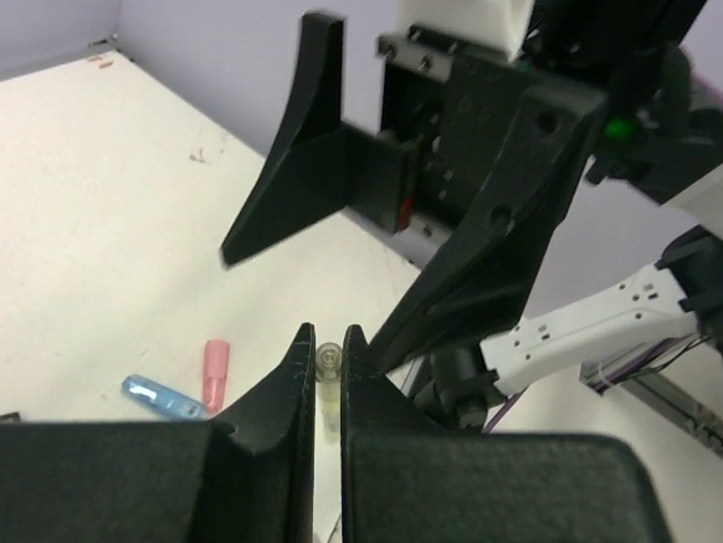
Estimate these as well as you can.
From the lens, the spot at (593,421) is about 763 mm away.
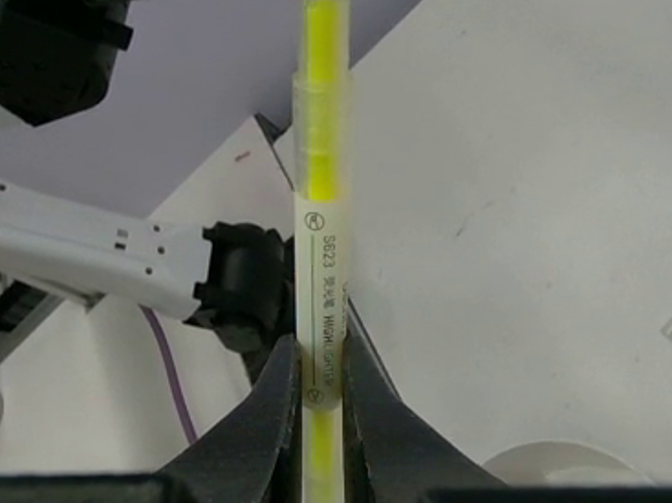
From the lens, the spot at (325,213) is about 128 mm away.
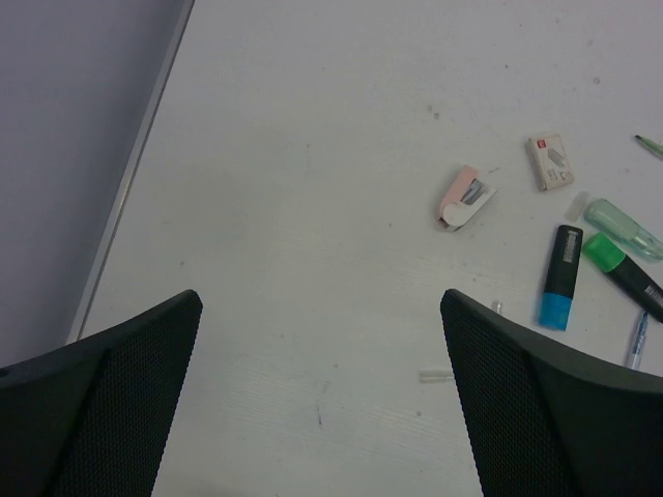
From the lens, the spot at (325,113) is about 446 mm away.
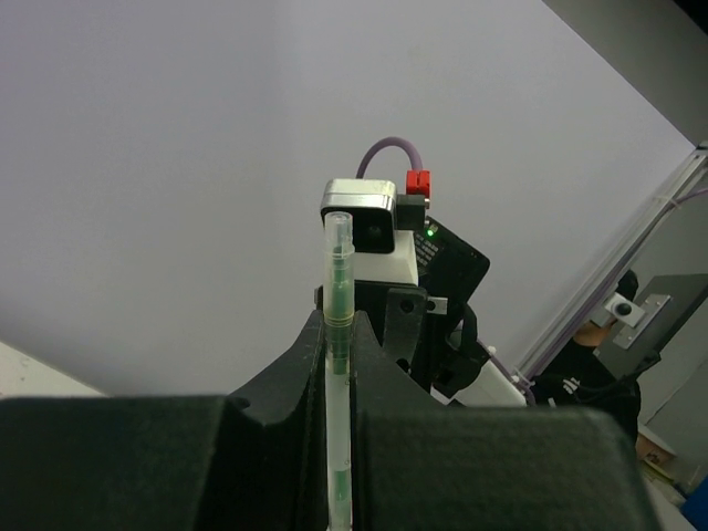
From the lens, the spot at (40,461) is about 33 mm away.
